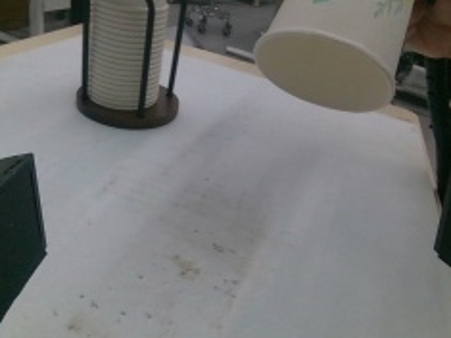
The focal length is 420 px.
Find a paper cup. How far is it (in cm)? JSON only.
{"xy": [329, 45], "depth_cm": 17.5}
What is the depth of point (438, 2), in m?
0.299
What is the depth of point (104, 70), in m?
0.395
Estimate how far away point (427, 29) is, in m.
0.317
